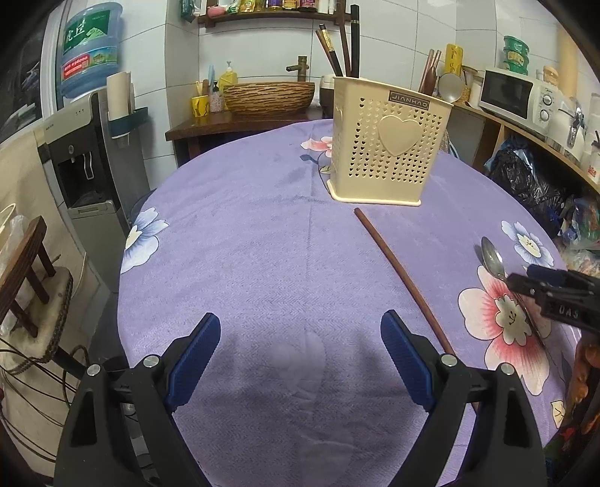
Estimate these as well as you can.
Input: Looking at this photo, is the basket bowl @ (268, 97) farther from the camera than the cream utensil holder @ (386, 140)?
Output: yes
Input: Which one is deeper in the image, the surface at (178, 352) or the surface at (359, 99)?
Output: the surface at (359, 99)
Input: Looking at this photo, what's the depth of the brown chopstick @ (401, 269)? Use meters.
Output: ~0.195 metres
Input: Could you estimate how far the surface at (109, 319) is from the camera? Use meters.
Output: ~0.799 metres
